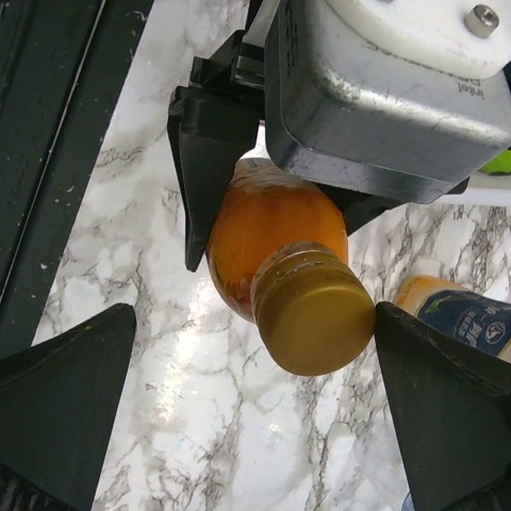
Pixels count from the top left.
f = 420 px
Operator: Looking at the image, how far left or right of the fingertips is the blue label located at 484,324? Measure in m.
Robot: Right by 0.172 m
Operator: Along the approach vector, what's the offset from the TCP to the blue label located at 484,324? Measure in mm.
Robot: 84 mm
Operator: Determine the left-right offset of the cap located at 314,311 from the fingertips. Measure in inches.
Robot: Right by 0.8 in
